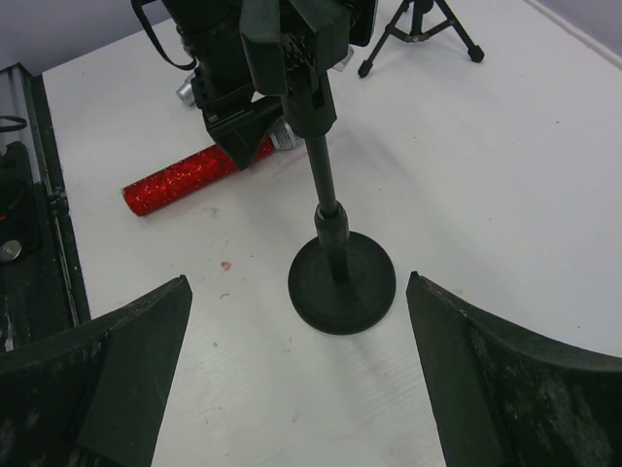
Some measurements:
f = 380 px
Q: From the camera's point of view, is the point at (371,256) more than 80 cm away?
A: no
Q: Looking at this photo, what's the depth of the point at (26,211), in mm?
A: 487 mm.
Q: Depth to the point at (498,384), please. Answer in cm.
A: Around 7.8 cm.
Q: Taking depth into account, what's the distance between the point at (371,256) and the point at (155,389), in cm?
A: Best guess: 30.3 cm.
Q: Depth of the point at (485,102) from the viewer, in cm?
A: Approximately 48.1 cm.
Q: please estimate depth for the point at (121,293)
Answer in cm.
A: Depth: 42.5 cm.
